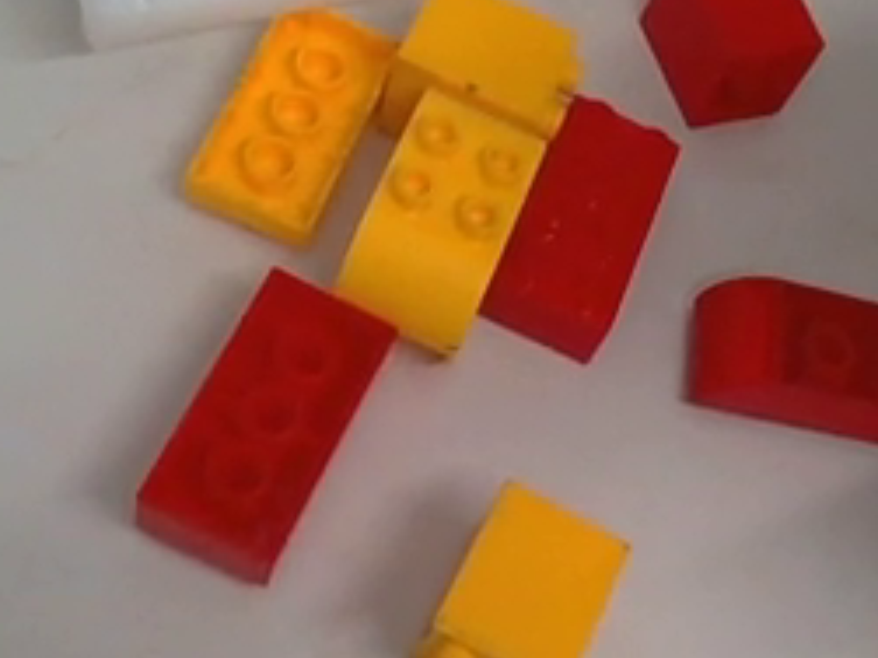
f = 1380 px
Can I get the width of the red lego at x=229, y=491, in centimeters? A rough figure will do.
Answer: 3 centimeters
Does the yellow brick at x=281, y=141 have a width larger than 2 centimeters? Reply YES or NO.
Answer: YES
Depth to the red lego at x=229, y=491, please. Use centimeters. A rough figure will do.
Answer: 29 centimeters
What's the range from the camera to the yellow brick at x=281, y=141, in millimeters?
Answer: 332 millimeters
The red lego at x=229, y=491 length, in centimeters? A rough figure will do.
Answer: 6 centimeters
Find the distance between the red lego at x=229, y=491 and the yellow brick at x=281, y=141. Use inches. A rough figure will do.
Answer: 4 inches
